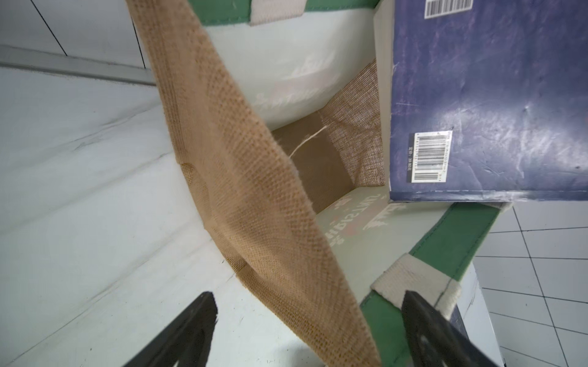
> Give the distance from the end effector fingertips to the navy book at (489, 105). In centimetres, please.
Roughly 15.3 centimetres
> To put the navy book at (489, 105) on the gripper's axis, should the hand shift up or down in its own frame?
Up
